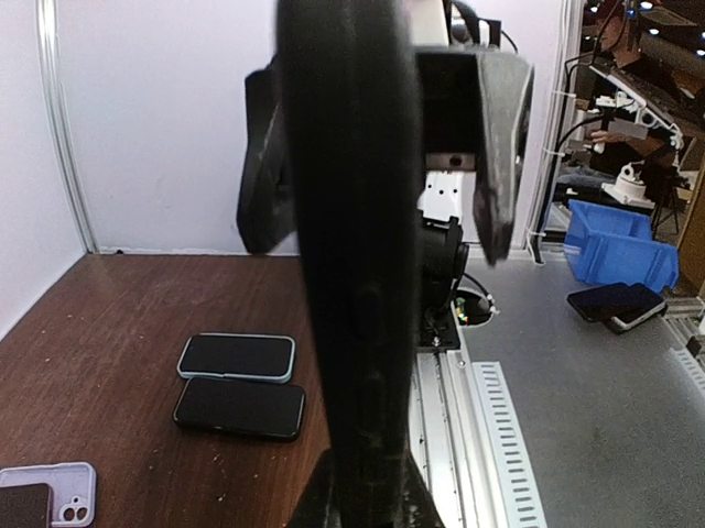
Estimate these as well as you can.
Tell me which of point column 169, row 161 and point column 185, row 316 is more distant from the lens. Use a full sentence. Looking at point column 169, row 161 and point column 185, row 316, the one further back is point column 169, row 161.
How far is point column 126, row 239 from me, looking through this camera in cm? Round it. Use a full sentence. The camera is separated from point column 126, row 239 by 75 cm.
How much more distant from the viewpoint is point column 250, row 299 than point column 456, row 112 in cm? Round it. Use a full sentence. Along the optical axis, point column 250, row 299 is offset behind point column 456, row 112 by 43 cm.
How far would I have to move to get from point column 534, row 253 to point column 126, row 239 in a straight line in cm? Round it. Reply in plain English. Straight-line distance, point column 534, row 253 to point column 126, row 239: 91 cm.
